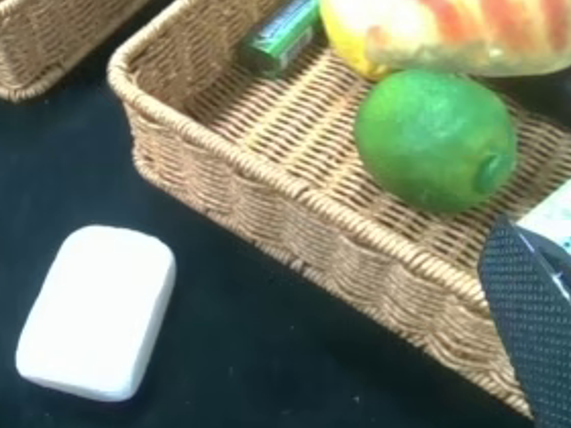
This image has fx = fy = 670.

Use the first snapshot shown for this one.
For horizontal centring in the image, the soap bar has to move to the right.
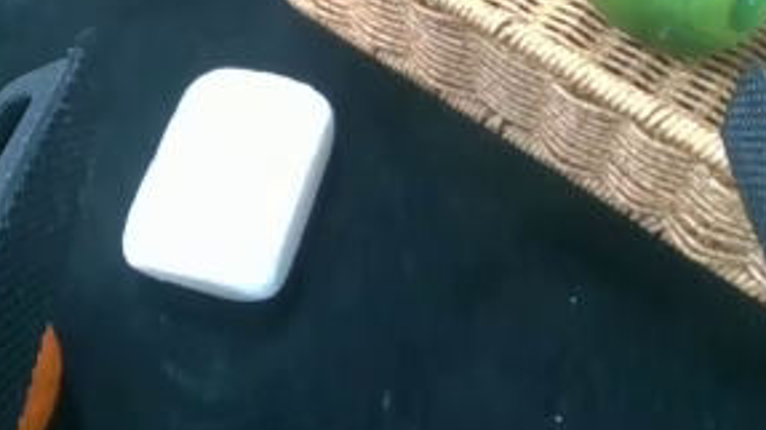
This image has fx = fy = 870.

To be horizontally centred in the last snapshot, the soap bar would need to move right.
